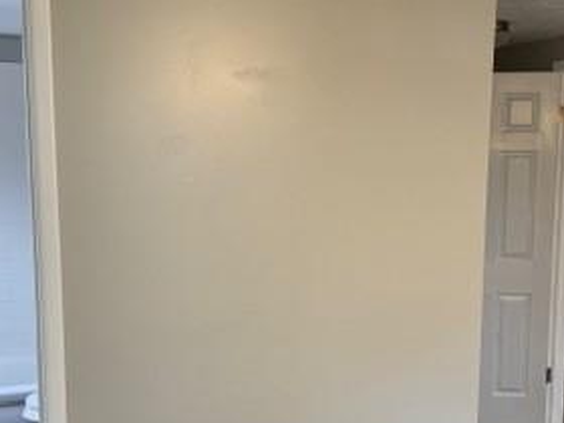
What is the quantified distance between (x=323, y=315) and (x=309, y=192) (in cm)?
42

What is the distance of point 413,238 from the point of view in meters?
3.18

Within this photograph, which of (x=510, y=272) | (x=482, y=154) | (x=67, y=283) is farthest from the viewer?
(x=510, y=272)

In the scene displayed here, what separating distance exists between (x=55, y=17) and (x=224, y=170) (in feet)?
2.14

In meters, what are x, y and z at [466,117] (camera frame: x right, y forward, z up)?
(0.67, 3.24, 0.34)

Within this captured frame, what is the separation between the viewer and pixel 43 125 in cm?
268

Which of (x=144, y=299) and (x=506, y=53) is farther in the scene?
(x=506, y=53)

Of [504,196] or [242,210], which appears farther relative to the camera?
[504,196]

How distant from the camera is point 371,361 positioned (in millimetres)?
3148

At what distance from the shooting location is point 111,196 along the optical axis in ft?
9.11

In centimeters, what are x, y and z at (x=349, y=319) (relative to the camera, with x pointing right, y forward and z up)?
(24, 310, -38)

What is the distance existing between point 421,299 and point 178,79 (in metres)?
1.15

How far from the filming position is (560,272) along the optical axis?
4746mm

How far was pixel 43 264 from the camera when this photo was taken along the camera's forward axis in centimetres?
271

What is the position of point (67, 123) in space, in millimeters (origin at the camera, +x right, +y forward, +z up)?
(-616, 2717, 247)

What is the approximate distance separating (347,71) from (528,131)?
1999mm

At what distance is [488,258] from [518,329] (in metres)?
0.43

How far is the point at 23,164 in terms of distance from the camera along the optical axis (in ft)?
16.4

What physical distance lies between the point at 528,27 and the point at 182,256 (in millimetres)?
2428

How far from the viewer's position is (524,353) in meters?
4.80

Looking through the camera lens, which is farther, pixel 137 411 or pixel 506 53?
pixel 506 53

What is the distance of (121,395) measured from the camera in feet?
9.28

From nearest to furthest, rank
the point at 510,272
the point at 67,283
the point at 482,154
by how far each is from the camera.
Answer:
the point at 67,283 → the point at 482,154 → the point at 510,272
